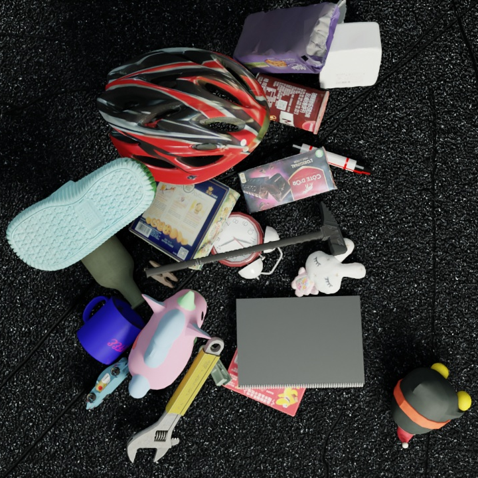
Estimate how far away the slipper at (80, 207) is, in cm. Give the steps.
Edge pixels: (17, 256), (149, 171)
Real span across the view ~ 24.9 cm
Apparent span = sqrt((149 - 17)**2 + (256 - 171)**2) = 157 px
Focal length ~ 610 px
Distance from the camera = focal length * real span / apparent span = 610 * 24.9 / 157 = 96.7 cm
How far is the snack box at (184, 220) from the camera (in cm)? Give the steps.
Edge pixels: (214, 179), (166, 255)
Real span across the view ~ 14.8 cm
Apparent span = sqrt((214 - 166)**2 + (255 - 179)**2) = 90 px
Distance from the camera = focal length * real span / apparent span = 610 * 14.8 / 90 = 100.3 cm
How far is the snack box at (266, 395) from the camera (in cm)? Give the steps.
Edge pixels: (228, 367), (302, 399)
Real span across the view ~ 13.6 cm
Apparent span = sqrt((302 - 228)**2 + (399 - 367)**2) = 81 px
Distance from the camera = focal length * real span / apparent span = 610 * 13.6 / 81 = 102.4 cm
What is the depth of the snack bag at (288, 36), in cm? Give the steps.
Edge pixels: (233, 56), (343, 0)
Real span across the view ~ 19.4 cm
Apparent span = sqrt((343 - 233)**2 + (56 - 0)**2) = 123 px
Distance from the camera = focal length * real span / apparent span = 610 * 19.4 / 123 = 96.2 cm
